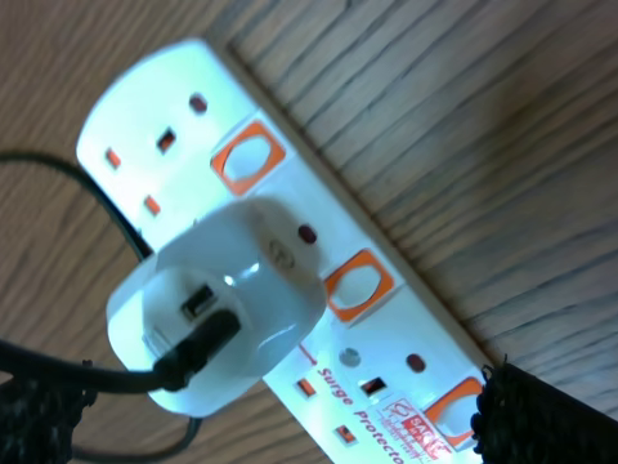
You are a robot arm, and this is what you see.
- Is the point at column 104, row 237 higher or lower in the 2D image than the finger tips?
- higher
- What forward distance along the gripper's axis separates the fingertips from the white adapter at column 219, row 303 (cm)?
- 2.1 cm
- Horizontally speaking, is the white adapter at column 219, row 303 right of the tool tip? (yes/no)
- no
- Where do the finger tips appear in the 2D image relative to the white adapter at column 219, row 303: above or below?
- below
